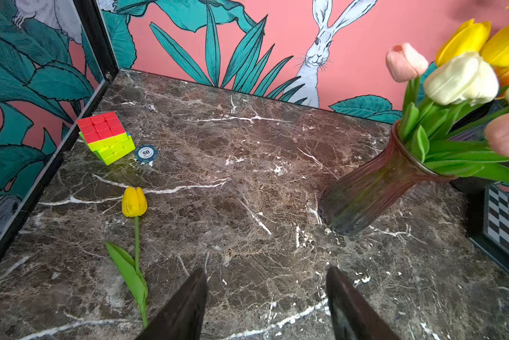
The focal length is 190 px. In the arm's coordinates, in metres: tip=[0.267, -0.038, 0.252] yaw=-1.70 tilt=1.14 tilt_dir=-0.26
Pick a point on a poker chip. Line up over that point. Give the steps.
Poker chip: at (145, 153)
Going straight down, the gripper lands at: (219, 308)
Gap right in the image ~ -0.177 m
Gap up in the image ~ 0.233 m
Image right, in the arm's axes = (cos(yaw), sin(yaw)) = (cos(-1.70), sin(-1.70)) = (-0.129, -0.992)
Image up, in the arm's axes = (-sin(yaw), cos(yaw)) = (0.992, -0.129)
Move = gap right * image right + gap up * image up = -0.177 * (-0.129, -0.992) + 0.233 * (0.992, -0.129) = (0.254, 0.146) m
Target = tip + move = (0.267, -0.038) + (0.254, 0.146) = (0.521, 0.108) m
Length of the move = sqrt(0.254**2 + 0.146**2) = 0.293 m
Lined up before moving (within 0.02 m)? 0.293 >= 0.02, so no
